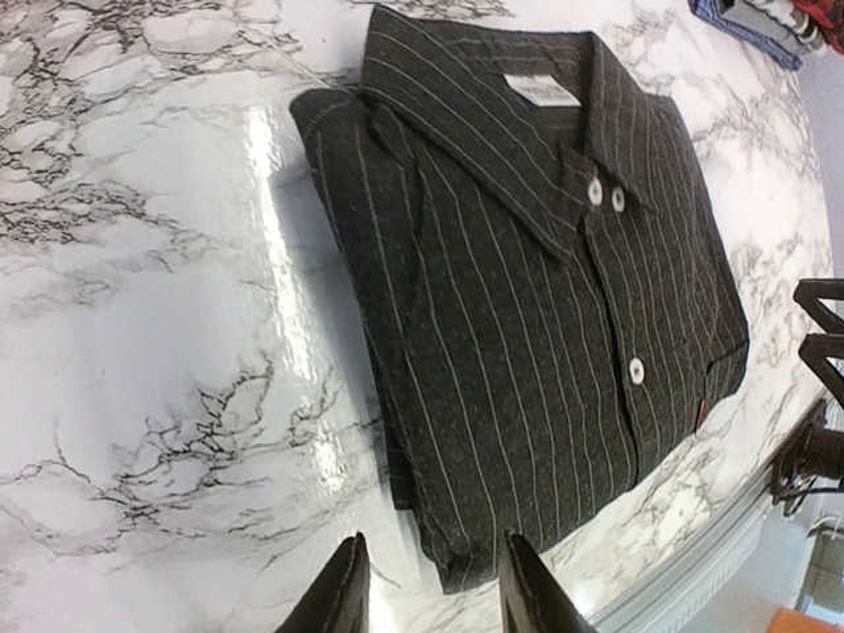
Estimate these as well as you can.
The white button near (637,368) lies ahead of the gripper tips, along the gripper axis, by 10 centimetres.
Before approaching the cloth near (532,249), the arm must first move 4 centimetres to the right and 5 centimetres up.
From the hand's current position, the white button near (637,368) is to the right.
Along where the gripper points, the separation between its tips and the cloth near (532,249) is 9 centimetres.
